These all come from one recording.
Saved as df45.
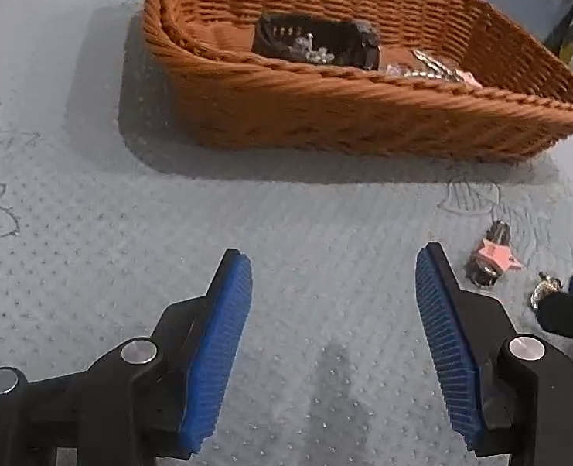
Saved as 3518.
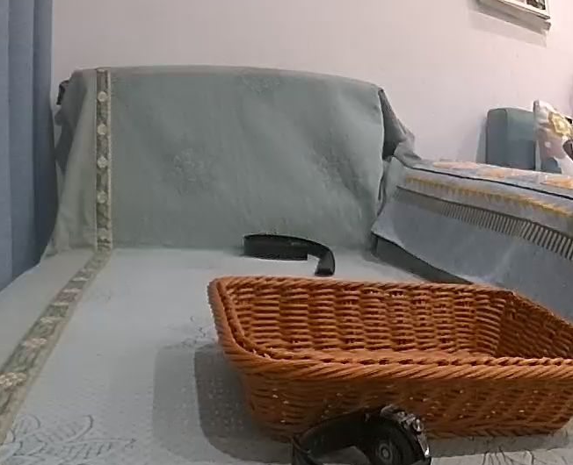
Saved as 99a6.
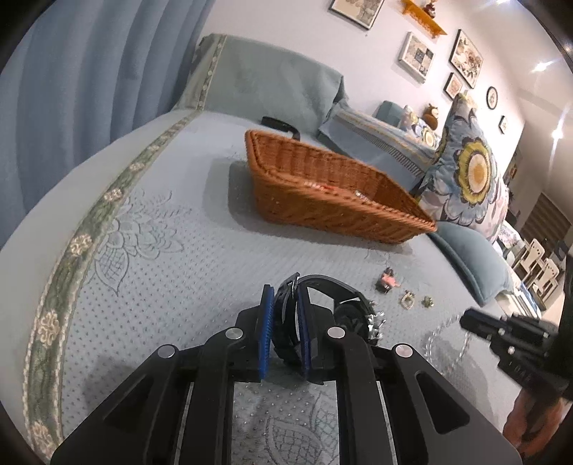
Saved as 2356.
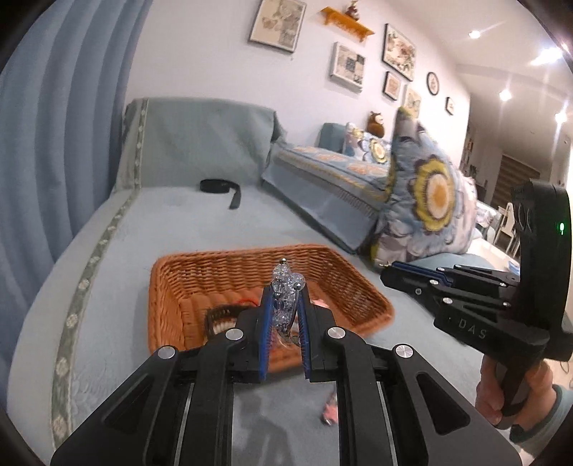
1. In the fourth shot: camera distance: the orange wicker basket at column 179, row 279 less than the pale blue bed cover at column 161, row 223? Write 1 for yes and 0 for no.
1
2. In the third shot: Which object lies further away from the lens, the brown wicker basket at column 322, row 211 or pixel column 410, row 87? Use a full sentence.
Depth comparison of the brown wicker basket at column 322, row 211 and pixel column 410, row 87: the farther is pixel column 410, row 87.
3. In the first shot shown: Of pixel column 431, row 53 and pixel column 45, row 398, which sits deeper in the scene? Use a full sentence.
Depth comparison of pixel column 431, row 53 and pixel column 45, row 398: the farther is pixel column 431, row 53.
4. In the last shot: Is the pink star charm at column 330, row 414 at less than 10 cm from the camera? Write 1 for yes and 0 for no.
0
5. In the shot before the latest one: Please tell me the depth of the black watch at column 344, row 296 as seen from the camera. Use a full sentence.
The black watch at column 344, row 296 has a depth from the camera of 12.9 cm.
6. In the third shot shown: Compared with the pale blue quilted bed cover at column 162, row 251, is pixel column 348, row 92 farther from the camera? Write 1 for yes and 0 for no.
1
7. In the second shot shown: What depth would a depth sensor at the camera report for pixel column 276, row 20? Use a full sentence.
Seen from the camera, pixel column 276, row 20 lies at a depth of 142.3 cm.
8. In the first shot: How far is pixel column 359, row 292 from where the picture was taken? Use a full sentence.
Pixel column 359, row 292 appears at a camera distance of 18.9 cm.
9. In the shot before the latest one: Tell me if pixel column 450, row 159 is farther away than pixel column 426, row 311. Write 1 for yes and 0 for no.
1
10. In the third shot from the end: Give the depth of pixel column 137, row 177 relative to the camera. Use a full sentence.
The depth of pixel column 137, row 177 is 119.6 cm.
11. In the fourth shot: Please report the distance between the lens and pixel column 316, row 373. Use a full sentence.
From the lens, pixel column 316, row 373 is about 6.2 cm away.
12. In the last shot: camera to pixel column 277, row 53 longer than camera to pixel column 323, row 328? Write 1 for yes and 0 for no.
1
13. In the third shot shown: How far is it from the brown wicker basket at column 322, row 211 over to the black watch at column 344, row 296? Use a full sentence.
As the crow flies, the brown wicker basket at column 322, row 211 to the black watch at column 344, row 296 is 11.8 cm.
